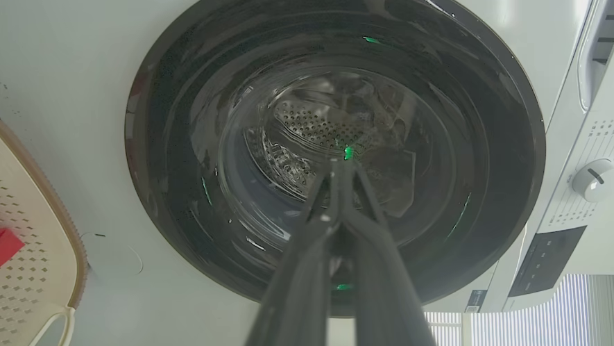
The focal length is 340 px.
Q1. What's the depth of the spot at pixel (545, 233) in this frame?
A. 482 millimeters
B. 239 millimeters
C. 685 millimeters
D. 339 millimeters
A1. A

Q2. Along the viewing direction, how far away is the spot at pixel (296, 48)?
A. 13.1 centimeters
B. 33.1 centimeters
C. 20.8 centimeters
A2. B

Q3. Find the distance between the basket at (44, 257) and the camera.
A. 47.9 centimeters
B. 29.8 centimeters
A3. A

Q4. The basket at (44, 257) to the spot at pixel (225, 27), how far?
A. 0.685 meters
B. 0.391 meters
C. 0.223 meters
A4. B

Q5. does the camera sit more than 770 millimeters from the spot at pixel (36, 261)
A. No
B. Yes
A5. A

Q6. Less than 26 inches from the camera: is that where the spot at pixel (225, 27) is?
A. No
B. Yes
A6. B

